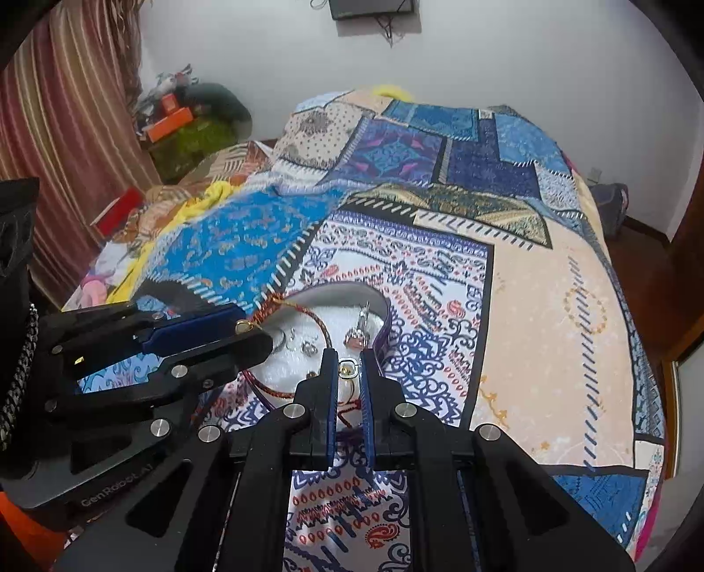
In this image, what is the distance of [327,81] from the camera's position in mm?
1146

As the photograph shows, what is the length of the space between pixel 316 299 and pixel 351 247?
0.259 ft

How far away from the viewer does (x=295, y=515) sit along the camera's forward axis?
10.9 centimetres

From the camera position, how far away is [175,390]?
8.0 centimetres

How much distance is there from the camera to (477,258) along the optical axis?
0.738 ft

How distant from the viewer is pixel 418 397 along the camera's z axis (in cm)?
15.4

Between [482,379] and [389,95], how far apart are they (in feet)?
4.751

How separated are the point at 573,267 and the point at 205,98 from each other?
1793 mm

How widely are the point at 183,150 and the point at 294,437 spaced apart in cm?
171.1

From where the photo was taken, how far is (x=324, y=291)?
0.596 ft

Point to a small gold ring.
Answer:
[347, 368]

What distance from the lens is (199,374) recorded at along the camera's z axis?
9.2cm

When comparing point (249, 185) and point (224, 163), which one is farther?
point (224, 163)

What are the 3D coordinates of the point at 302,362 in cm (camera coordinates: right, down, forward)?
(-2.4, 4.3, 15.7)

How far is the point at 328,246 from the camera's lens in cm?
25.4

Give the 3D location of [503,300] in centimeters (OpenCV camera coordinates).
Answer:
(13.2, 0.7, 19.6)

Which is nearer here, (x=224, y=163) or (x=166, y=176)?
(x=224, y=163)

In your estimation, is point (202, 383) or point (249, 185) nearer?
point (202, 383)
